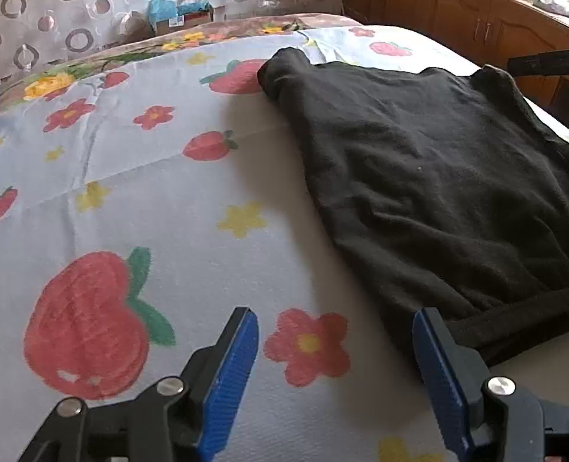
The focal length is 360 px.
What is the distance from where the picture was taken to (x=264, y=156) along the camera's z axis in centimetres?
22.2

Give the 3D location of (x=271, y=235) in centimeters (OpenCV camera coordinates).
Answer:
(-0.7, 0.2, 17.9)

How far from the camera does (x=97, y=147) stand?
0.240 metres

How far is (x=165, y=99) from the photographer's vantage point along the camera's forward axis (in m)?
0.283

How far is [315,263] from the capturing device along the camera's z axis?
0.545ft

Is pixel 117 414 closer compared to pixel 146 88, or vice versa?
pixel 117 414

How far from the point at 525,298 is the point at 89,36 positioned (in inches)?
83.31

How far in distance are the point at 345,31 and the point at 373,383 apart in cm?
40.6

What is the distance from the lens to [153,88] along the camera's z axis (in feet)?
0.980

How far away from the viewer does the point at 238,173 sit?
0.212m

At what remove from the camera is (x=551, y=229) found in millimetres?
159

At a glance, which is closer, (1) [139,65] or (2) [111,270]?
(2) [111,270]

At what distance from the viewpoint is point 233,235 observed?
180mm

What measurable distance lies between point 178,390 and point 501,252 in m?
0.148

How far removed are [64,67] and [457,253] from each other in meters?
1.431

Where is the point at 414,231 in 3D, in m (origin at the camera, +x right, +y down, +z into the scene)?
(0.059, 0.000, 0.159)

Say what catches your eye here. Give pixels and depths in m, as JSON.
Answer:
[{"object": "strawberry-print sheet", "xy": [135, 186], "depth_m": 0.208}]

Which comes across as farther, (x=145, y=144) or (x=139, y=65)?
(x=139, y=65)
